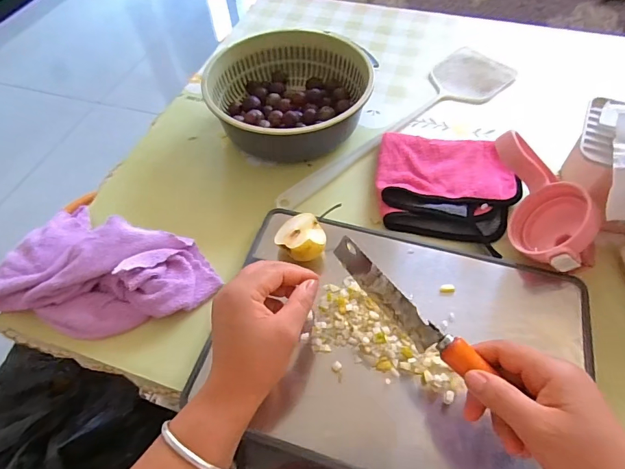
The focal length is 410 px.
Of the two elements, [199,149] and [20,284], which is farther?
[199,149]

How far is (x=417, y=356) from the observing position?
377mm

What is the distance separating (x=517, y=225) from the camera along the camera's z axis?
1.536ft

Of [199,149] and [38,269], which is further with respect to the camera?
[199,149]

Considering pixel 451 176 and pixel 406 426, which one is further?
pixel 451 176

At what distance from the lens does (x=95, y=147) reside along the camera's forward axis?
4.804 ft

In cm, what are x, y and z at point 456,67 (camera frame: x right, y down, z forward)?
(23.3, -26.9, 65.5)

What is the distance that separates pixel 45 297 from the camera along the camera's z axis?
402mm

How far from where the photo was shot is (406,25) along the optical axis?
74.5 centimetres

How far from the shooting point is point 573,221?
428 millimetres

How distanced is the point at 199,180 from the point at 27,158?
44.59 inches

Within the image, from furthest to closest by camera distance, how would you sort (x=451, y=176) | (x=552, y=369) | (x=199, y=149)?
(x=199, y=149)
(x=451, y=176)
(x=552, y=369)

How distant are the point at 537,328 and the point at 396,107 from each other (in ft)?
1.22

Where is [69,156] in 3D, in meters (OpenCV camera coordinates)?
(-0.834, -0.267, 1.393)

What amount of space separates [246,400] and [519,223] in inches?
14.10

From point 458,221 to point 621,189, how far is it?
0.498 feet

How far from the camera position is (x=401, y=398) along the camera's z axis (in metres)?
0.42

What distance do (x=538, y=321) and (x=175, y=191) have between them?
1.468ft

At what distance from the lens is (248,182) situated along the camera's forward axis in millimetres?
545

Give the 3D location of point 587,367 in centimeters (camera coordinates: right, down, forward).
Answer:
(24.9, 12.1, 36.8)

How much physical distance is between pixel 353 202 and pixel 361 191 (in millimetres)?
22

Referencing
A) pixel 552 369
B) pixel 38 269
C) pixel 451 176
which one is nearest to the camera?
pixel 552 369

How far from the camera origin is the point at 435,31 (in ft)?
2.39
